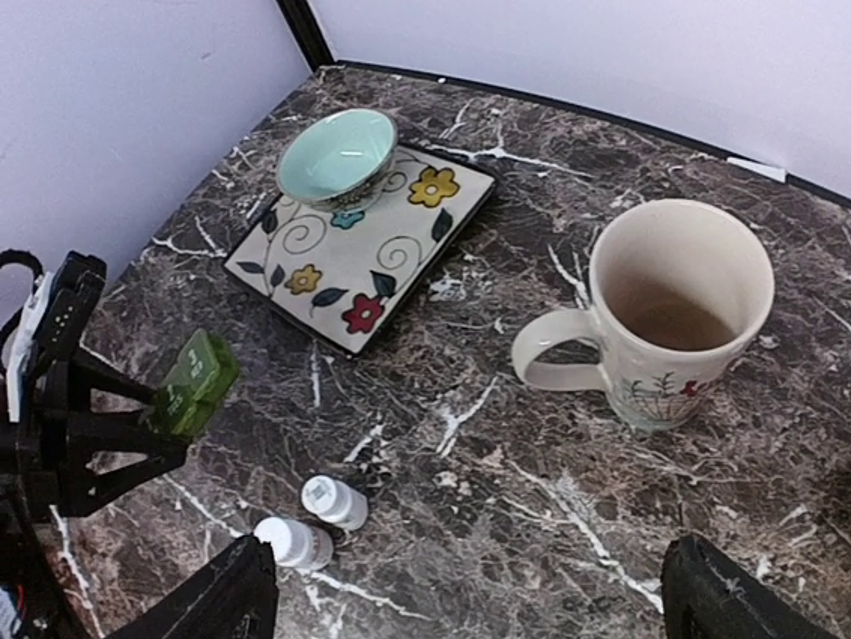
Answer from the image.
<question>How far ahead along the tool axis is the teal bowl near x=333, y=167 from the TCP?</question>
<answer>approx. 16.8 inches</answer>
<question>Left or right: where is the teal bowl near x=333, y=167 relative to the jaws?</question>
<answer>left</answer>
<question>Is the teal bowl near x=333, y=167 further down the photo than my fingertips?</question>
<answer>no</answer>
